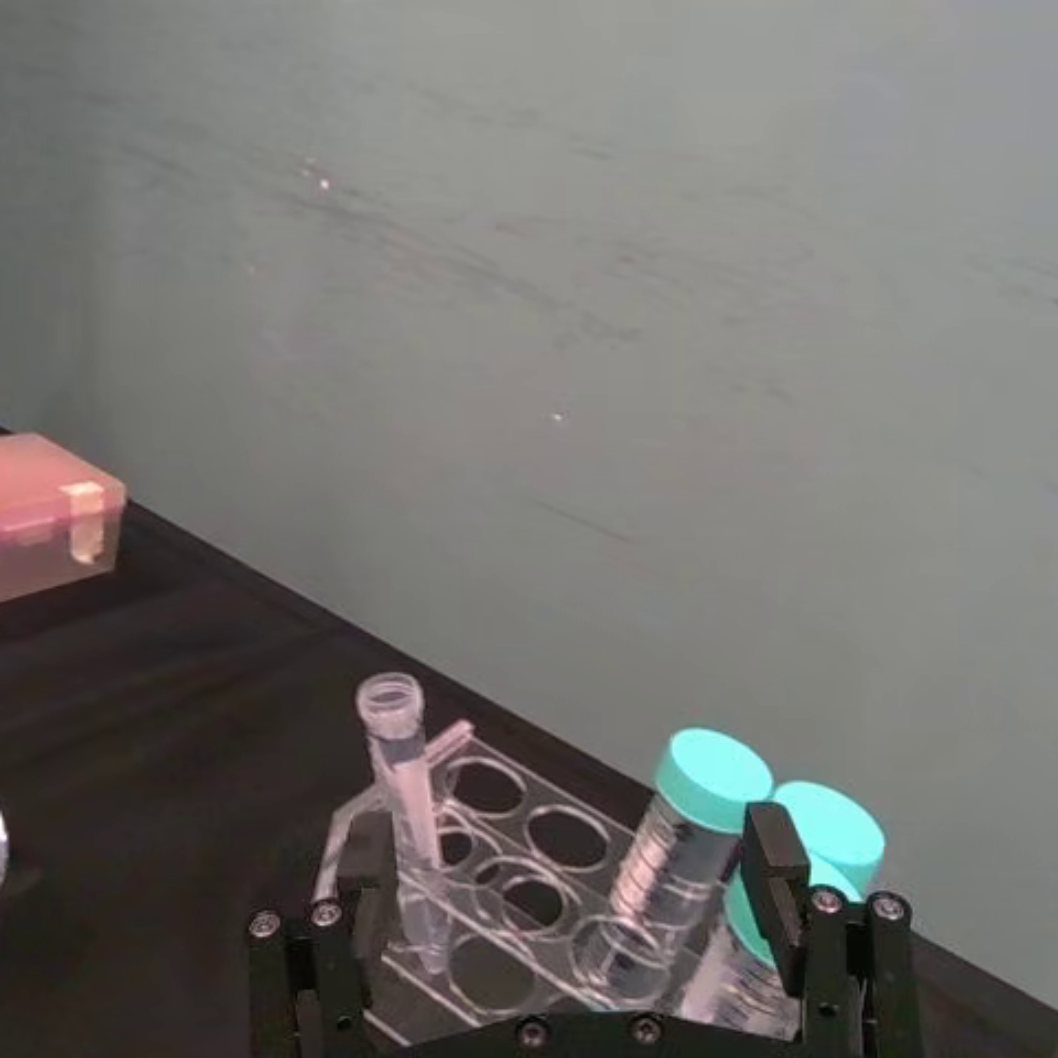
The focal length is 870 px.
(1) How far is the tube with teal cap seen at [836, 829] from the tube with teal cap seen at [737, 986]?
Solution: 52 mm
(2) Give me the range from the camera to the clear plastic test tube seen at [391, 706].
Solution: 250 mm
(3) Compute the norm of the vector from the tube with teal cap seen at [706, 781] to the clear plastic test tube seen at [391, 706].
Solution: 95 mm
